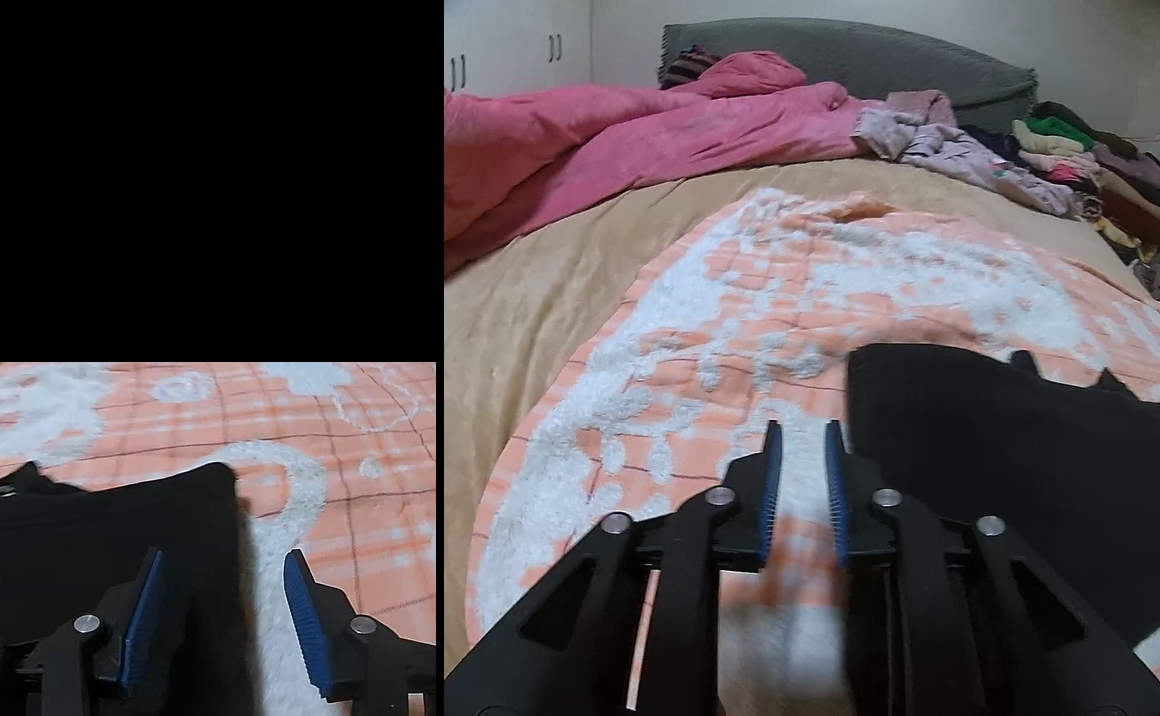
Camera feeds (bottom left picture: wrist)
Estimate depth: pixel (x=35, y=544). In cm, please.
18.2cm.
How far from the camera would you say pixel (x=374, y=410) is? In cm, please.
25.9cm.
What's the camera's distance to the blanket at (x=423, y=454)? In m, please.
0.222m.
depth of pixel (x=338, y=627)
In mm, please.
81mm.
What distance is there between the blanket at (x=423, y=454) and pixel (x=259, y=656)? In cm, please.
19.1cm.
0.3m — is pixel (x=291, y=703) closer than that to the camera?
Yes.
